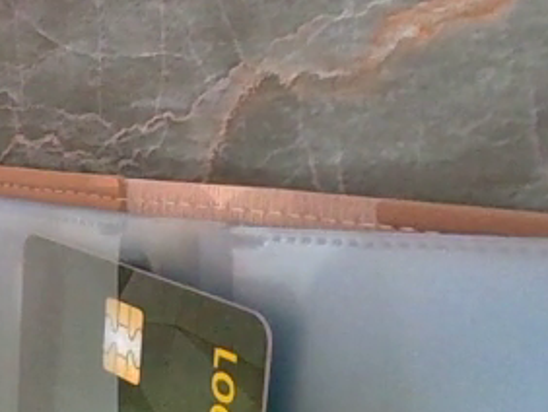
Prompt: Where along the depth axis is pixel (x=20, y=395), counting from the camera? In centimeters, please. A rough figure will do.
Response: 13

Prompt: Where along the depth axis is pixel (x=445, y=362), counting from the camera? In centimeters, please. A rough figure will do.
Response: 9

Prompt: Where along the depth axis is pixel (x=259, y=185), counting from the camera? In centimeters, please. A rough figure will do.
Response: 11

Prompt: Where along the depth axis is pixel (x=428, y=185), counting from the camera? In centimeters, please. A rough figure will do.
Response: 9

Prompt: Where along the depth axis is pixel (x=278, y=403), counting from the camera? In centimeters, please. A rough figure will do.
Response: 10

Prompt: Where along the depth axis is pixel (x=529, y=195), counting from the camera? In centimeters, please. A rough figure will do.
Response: 9

